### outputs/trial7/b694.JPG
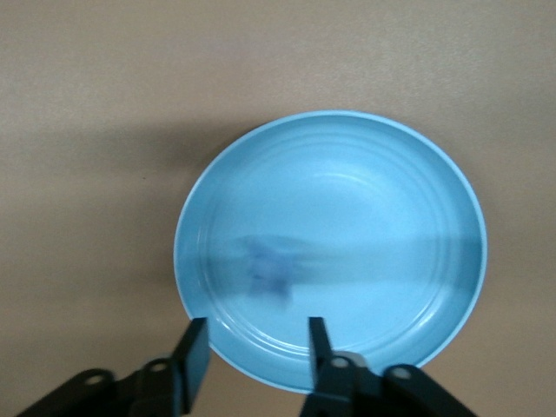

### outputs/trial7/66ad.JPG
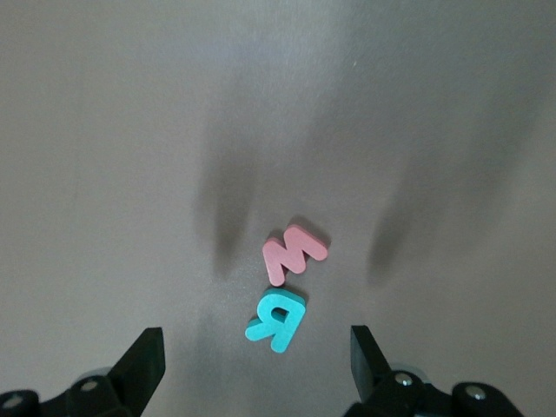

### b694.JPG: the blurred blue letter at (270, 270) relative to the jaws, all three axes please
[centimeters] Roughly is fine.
1 cm to the right, 1 cm up and 7 cm forward

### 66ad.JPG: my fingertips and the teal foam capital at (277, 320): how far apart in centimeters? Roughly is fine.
3 cm

